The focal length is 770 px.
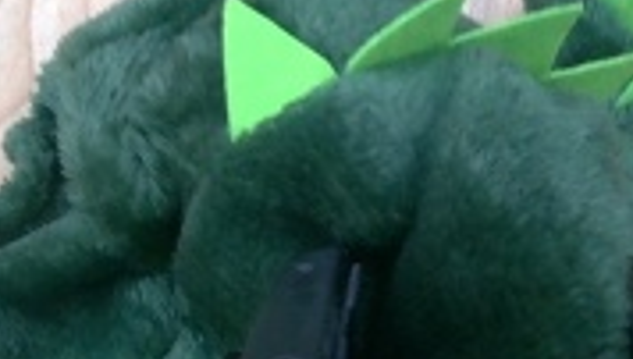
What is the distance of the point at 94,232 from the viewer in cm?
14.8

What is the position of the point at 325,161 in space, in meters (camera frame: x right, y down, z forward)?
(0.001, -0.002, 0.102)

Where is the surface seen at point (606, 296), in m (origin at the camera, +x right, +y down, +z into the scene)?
(0.032, 0.013, 0.083)

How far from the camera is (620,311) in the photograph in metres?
0.082

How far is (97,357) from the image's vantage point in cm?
15.0

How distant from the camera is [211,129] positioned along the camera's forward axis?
14.2cm

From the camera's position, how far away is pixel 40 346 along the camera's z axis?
0.151 meters

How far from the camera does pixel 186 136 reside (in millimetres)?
144

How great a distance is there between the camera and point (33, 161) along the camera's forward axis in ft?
0.576

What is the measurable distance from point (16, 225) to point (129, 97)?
4.6cm

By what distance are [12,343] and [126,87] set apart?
5.3 cm

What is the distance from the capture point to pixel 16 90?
19.4cm
